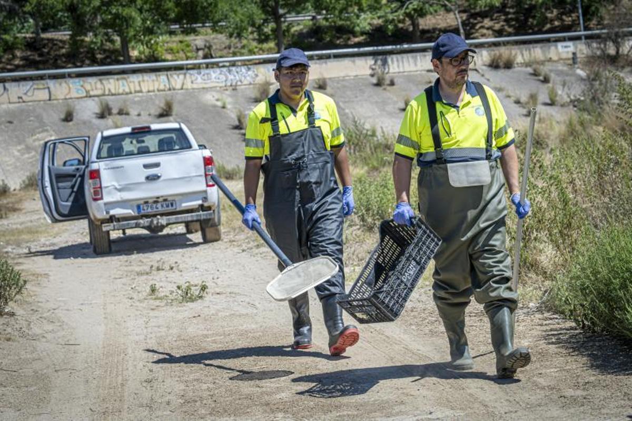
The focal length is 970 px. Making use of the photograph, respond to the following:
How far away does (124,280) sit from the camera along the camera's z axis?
12.1m

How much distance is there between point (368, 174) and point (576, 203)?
30.4ft

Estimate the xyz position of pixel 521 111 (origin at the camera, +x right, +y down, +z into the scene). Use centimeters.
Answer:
(641, -310, 3012)

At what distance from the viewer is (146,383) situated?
6.75 metres

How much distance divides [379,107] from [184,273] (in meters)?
20.8

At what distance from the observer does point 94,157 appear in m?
14.6

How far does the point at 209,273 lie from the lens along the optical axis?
476 inches

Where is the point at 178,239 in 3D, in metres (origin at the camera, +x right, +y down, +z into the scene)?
(-2.31, 0.48, 16.28)

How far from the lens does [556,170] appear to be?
374 inches

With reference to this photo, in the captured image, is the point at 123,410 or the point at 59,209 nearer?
the point at 123,410

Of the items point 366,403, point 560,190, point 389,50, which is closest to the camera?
point 366,403

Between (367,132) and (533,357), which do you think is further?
(367,132)

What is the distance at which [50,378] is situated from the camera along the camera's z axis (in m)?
7.07

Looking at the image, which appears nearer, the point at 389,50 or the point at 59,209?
the point at 59,209

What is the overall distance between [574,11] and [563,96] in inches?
519

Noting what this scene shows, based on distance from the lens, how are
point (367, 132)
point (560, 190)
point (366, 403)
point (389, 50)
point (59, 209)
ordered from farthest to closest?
point (389, 50) > point (367, 132) > point (59, 209) > point (560, 190) > point (366, 403)

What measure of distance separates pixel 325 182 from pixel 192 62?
26608 millimetres

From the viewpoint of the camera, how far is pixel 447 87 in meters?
6.12

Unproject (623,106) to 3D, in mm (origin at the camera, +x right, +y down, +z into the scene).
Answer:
(3214, -1086, 10086)

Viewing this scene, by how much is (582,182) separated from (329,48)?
31093 millimetres

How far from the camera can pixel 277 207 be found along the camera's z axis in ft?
23.6

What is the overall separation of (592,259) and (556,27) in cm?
3754

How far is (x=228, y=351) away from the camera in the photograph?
769 centimetres
